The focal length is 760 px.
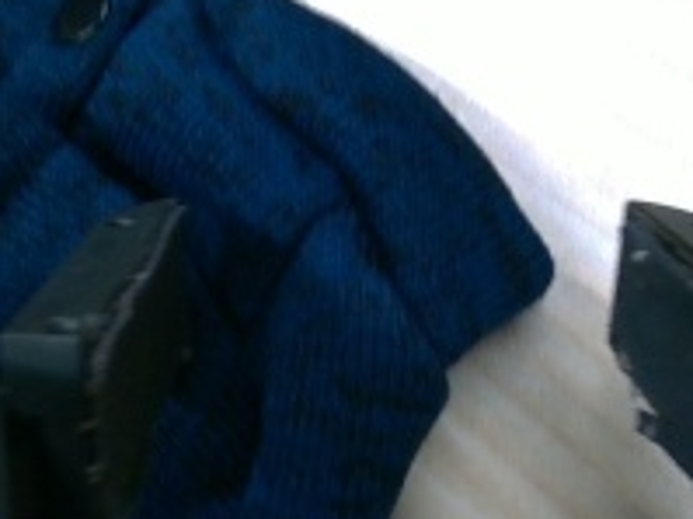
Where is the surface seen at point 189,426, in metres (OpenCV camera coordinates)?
(-0.018, 0.019, 0.089)

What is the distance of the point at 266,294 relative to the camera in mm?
89

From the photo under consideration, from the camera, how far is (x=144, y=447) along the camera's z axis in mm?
76

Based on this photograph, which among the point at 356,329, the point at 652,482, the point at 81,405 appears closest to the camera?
the point at 81,405

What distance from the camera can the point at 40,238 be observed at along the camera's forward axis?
0.094 metres

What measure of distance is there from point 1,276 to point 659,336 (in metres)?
0.079

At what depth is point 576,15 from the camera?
13.4 cm

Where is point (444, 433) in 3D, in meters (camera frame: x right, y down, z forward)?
(0.016, 0.028, 0.125)

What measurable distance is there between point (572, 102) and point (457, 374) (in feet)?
0.168

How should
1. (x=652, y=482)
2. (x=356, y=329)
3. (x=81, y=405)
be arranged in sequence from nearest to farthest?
(x=81, y=405), (x=356, y=329), (x=652, y=482)

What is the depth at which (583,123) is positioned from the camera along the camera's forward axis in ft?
0.427

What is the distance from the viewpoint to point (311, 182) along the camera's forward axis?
0.088 m

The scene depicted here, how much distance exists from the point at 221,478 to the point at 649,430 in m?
0.068

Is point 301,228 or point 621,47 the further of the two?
point 621,47

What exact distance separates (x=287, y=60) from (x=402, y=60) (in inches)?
1.94

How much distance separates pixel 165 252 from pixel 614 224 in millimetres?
79

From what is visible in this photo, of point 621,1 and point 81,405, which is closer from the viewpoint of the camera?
point 81,405

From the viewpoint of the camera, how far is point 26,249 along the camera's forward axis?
9.4 cm

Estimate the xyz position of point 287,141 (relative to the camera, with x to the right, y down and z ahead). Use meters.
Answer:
(-0.007, -0.014, 0.091)

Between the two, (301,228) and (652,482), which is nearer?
(301,228)

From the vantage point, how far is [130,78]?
11.1 cm

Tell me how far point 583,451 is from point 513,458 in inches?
0.42

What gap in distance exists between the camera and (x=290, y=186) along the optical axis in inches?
3.47
